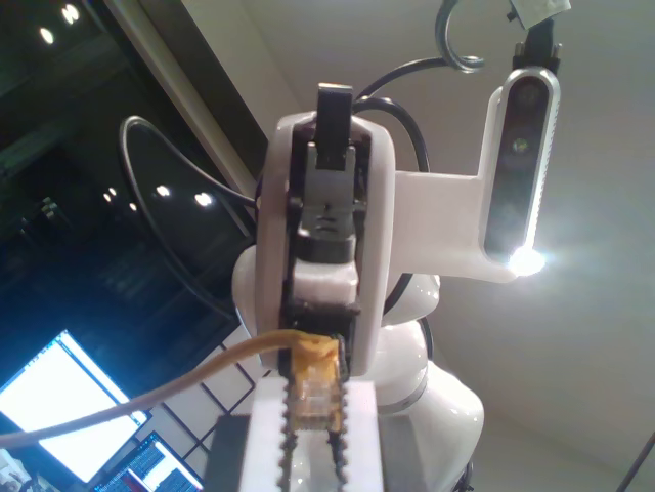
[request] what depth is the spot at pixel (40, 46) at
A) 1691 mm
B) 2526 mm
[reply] B
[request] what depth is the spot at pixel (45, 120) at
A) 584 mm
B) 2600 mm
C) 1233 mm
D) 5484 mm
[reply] B
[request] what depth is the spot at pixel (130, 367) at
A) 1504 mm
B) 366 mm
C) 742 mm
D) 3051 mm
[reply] D
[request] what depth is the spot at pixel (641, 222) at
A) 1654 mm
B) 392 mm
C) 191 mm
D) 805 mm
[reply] A
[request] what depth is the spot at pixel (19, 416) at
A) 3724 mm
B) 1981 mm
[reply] B
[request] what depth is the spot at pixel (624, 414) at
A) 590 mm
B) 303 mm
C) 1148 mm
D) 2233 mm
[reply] D
